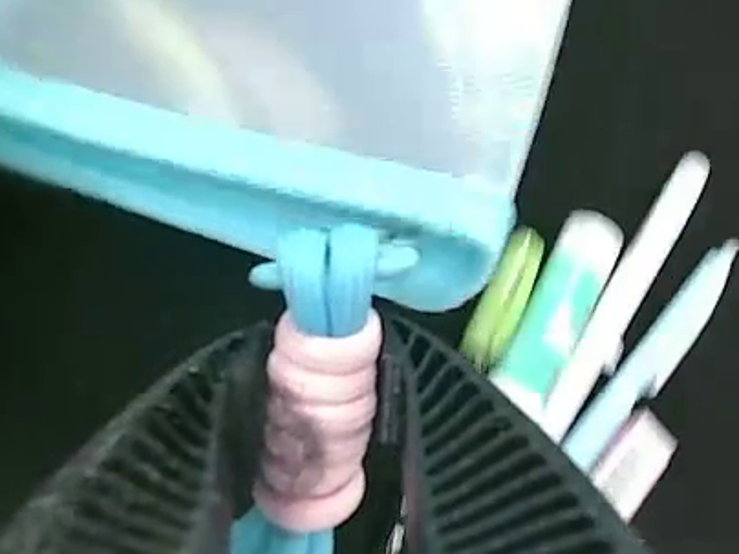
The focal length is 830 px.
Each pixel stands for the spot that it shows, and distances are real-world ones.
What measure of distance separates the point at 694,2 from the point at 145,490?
29.4 cm

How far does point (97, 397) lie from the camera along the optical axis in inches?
8.74

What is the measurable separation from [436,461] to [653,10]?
25.9cm

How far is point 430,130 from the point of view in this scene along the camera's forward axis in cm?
23.3

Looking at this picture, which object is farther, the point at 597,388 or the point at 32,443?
the point at 597,388

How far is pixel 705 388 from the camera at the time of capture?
0.287 meters

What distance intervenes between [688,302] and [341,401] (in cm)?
20.7

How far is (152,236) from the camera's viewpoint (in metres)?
0.231

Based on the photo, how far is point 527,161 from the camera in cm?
27.7

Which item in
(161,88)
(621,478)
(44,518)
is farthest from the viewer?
(621,478)

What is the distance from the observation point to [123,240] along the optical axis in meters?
0.228

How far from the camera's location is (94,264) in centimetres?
22.5

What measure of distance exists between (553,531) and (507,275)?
0.181 meters

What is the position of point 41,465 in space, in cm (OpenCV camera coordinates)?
(-8.3, 4.8, 21.5)

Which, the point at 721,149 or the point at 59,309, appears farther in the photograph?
the point at 721,149

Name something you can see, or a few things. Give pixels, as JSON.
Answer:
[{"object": "blue pull cord", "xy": [330, 267]}]

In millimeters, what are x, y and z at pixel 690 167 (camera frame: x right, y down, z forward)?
(116, -40, 298)

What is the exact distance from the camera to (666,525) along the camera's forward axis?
275 mm
